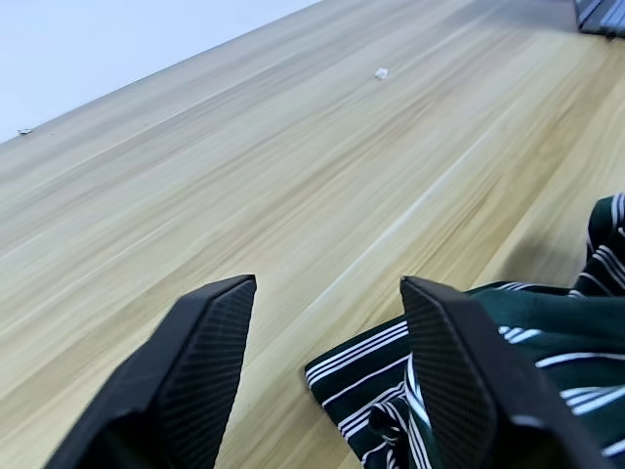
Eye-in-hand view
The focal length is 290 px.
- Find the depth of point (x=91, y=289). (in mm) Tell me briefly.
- Maybe 279 millimeters.
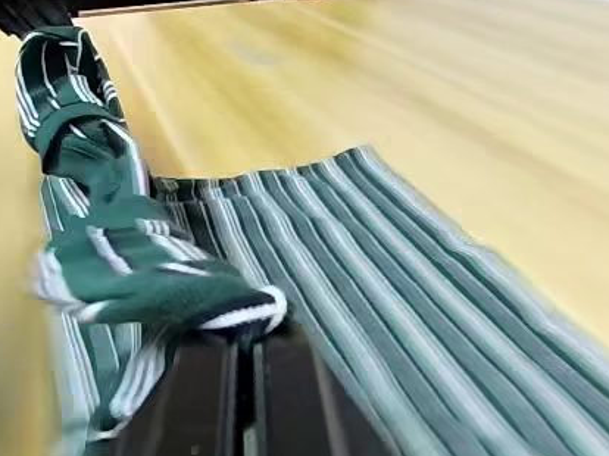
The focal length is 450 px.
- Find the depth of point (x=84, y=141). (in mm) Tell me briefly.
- Maybe 251 millimeters.
